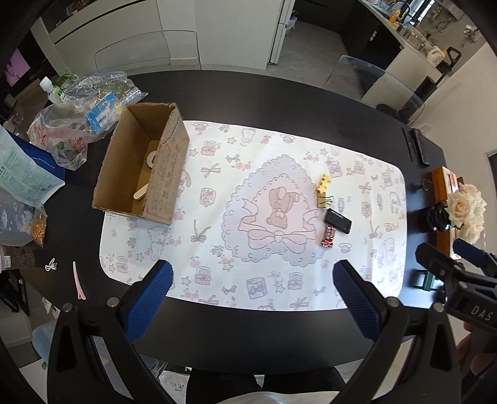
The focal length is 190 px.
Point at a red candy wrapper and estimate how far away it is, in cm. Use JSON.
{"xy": [328, 235], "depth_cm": 38.2}
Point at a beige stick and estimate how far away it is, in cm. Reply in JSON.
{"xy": [141, 190], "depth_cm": 35.5}
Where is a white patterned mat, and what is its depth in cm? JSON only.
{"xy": [236, 273], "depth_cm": 35.9}
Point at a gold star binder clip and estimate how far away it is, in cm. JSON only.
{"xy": [323, 191], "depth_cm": 39.9}
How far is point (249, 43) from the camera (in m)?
1.112
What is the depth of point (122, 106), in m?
0.376
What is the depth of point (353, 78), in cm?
151.7
